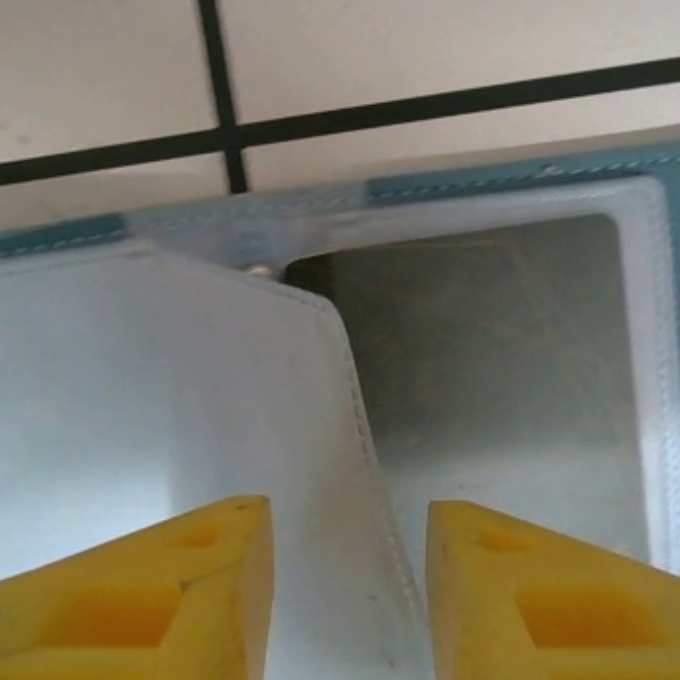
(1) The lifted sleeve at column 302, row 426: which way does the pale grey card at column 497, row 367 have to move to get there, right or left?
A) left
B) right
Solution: A) left
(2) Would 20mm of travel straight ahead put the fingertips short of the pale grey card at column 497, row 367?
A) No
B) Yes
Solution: B) Yes
